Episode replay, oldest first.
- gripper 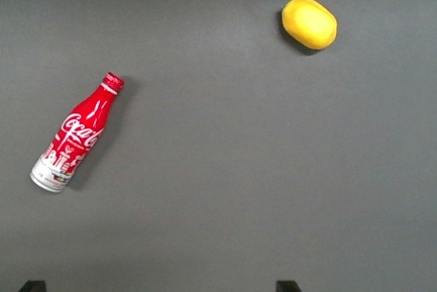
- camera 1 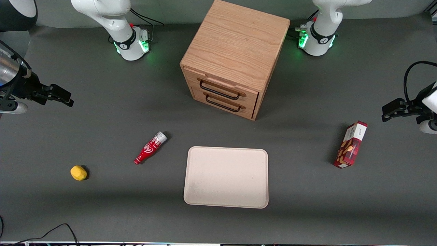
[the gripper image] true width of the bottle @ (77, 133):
5.3 cm
